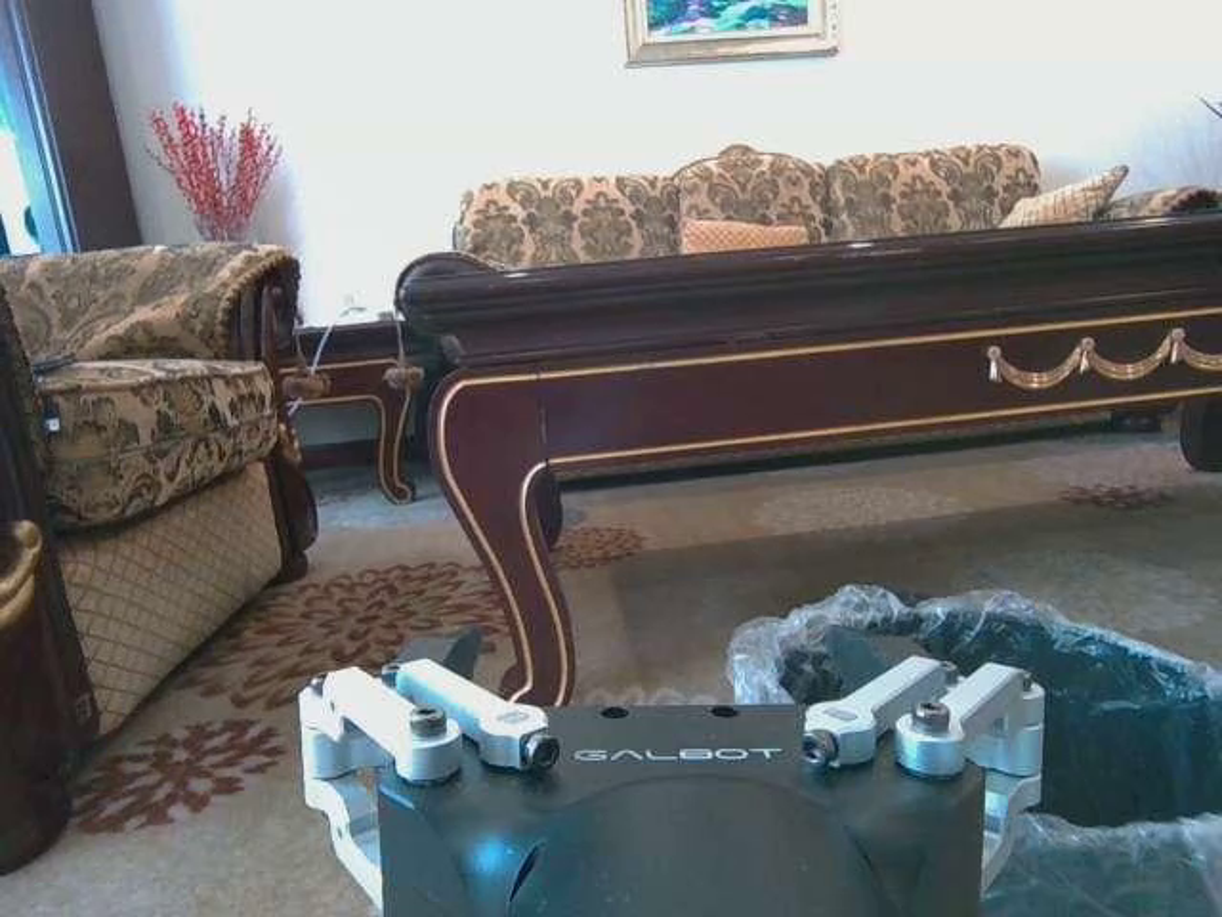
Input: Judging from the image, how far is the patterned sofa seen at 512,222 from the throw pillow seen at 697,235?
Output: ~619 mm
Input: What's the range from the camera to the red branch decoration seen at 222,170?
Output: ~2580 mm
